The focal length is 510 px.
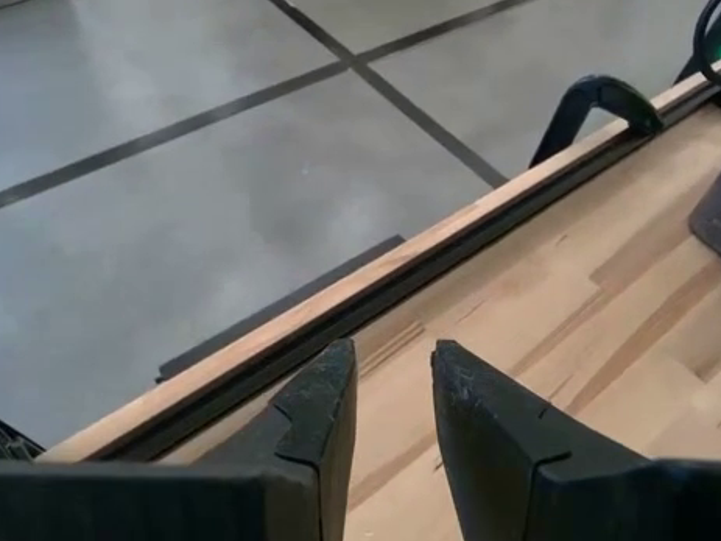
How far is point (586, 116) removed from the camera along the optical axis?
1.819ft

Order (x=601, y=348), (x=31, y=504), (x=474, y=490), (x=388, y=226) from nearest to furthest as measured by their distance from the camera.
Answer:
(x=31, y=504) < (x=474, y=490) < (x=601, y=348) < (x=388, y=226)

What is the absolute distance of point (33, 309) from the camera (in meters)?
1.331

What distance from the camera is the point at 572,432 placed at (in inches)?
2.64

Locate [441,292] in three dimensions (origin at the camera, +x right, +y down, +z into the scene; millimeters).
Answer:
(64, 17, 404)

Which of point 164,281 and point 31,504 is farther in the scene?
point 164,281

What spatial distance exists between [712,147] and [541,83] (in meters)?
1.721

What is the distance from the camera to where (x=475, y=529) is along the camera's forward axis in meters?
0.081

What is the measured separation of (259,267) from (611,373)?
120.0 cm

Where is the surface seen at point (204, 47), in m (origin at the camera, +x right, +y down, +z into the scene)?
(-0.648, -0.925, 2.089)

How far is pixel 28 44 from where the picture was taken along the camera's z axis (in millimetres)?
2029

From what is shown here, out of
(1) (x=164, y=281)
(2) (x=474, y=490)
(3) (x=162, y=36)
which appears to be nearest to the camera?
(2) (x=474, y=490)

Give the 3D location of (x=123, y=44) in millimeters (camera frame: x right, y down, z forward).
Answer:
(-982, -936, 2074)

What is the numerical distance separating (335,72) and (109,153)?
0.918 metres

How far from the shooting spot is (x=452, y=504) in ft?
1.022

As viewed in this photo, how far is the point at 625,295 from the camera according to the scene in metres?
0.417

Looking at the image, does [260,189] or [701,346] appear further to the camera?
[260,189]

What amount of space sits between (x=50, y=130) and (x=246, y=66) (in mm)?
767

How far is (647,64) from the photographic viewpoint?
2.227m

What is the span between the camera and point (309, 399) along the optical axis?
0.247 ft

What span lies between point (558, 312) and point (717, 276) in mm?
156

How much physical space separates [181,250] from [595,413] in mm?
1336
